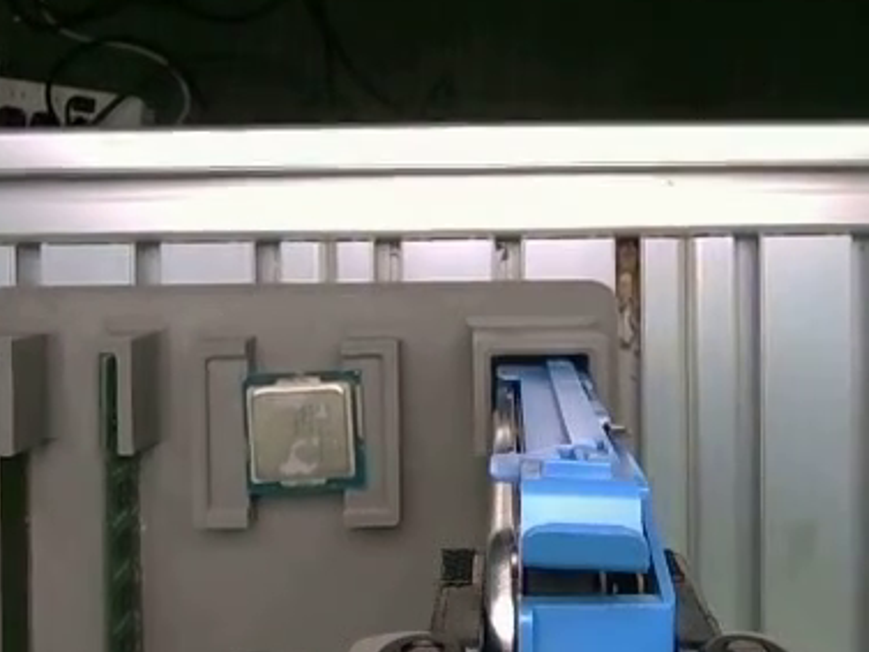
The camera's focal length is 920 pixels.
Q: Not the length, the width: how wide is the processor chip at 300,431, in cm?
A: Maybe 3.5 cm.
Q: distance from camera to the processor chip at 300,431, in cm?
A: It's about 28.3 cm away.
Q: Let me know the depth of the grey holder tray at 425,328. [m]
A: Its depth is about 0.297 m.
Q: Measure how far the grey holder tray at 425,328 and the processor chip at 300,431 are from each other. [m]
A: The distance is about 0.051 m.
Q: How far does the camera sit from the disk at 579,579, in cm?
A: Estimated at 12.7 cm.
